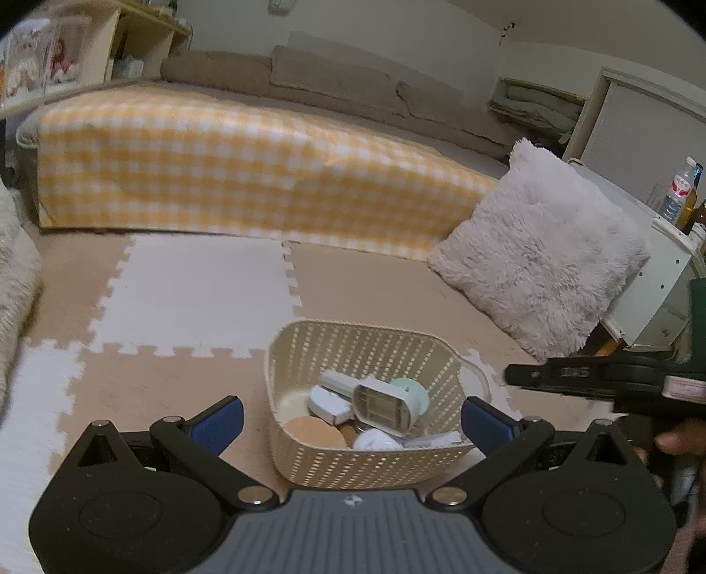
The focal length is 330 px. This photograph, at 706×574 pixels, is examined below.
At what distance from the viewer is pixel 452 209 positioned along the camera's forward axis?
64.0 centimetres

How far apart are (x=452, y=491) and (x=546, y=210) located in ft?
2.022

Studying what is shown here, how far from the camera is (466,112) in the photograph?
1.686m

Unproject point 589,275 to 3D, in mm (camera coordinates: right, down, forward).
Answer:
(426, -84, 473)

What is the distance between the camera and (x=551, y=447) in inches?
3.13

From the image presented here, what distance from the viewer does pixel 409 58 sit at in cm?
153.4

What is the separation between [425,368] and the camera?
36.7 cm

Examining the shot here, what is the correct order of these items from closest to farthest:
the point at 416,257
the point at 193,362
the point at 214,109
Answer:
the point at 193,362
the point at 214,109
the point at 416,257

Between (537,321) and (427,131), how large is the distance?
4.756ft

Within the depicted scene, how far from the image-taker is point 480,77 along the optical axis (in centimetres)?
166.3

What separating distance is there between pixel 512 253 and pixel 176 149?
0.613 metres

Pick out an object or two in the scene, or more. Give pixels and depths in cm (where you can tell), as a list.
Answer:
- fluffy white pillow (542,260): 51.7 cm
- yellow checked mattress (220,177): 47.9 cm
- mint disc (417,392)
- white rounded box (383,404): 29.3 cm
- cream perforated basket (308,353): 33.3 cm
- tan round lid (316,435): 30.2 cm

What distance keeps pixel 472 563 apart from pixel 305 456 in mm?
192

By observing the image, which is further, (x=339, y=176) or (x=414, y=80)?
(x=414, y=80)

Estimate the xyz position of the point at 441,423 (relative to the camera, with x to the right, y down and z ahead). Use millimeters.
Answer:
(98, 110, 338)

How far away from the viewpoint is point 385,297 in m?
0.564

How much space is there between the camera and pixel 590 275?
472 millimetres

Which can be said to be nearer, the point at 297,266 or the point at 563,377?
the point at 563,377
